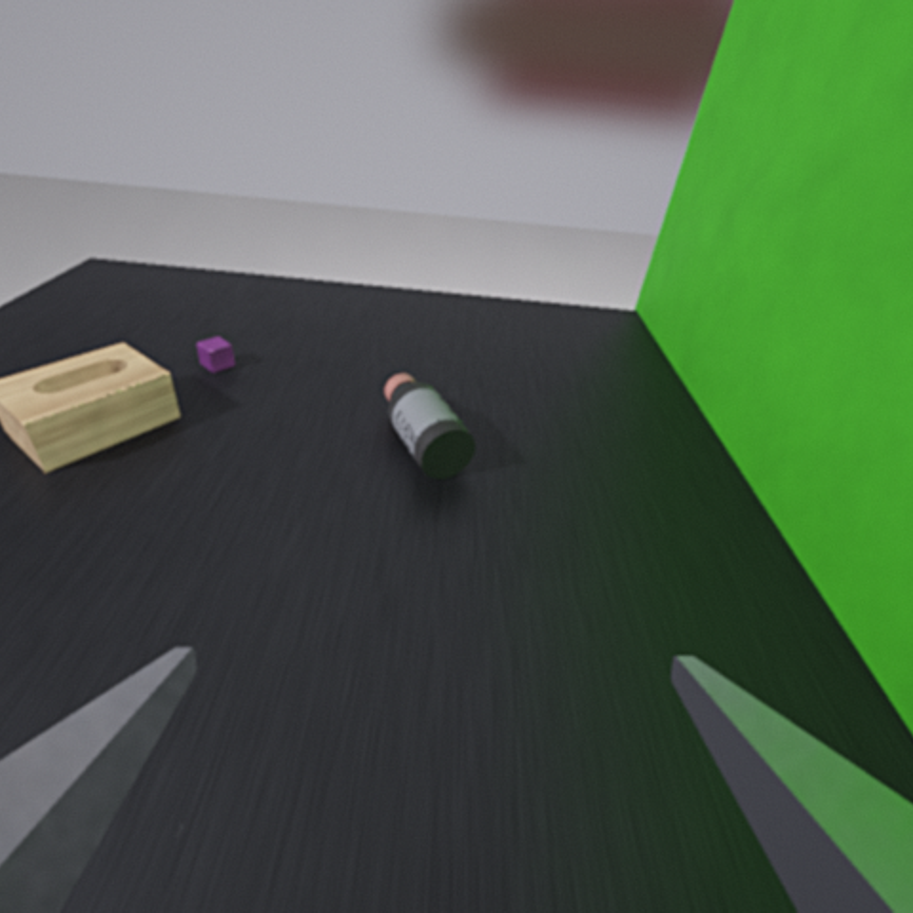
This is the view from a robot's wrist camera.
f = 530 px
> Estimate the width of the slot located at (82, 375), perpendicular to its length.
27 mm
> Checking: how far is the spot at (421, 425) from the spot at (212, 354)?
246 mm
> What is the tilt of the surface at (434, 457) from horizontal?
89 deg
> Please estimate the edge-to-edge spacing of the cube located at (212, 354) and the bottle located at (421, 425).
173 mm
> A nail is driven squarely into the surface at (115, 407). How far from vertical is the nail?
90 deg
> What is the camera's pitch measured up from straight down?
53 deg
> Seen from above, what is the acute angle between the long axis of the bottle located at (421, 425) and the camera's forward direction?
30 deg
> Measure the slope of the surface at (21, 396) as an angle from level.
0 deg
